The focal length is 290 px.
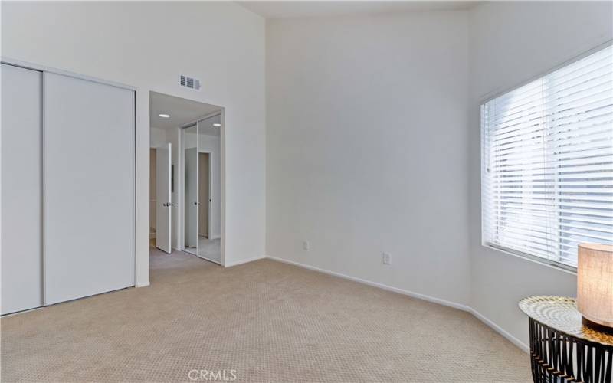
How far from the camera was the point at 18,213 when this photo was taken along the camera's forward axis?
275 centimetres

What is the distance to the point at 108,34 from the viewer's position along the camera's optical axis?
3.21 metres

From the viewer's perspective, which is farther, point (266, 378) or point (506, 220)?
point (506, 220)

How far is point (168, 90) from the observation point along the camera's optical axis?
12.2ft

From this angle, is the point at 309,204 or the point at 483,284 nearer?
the point at 483,284

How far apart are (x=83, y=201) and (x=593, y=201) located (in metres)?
4.43

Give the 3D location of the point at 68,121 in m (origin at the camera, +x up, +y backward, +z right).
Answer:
(0.74, -3.01, -2.50)

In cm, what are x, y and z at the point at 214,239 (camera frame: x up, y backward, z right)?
(-104, -618, -198)

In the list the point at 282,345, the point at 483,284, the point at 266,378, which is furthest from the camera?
the point at 483,284

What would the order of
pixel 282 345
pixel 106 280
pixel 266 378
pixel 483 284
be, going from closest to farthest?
pixel 266 378 < pixel 282 345 < pixel 483 284 < pixel 106 280

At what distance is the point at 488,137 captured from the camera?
2.74m

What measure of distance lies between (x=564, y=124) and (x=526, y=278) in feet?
3.87

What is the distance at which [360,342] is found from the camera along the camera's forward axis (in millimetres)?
2295

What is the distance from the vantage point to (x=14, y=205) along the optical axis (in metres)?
2.72

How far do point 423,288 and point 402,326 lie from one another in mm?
817

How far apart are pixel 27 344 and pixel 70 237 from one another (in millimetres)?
1137

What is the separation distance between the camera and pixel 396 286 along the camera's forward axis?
344cm

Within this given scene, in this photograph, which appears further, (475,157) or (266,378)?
(475,157)

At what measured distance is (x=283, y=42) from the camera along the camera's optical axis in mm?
4660

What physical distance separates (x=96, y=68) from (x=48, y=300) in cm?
250

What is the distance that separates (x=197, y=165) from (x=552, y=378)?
5103mm

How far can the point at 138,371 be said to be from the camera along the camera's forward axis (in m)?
1.91

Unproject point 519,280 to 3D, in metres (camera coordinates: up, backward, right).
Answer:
(-0.72, -2.31, 1.73)
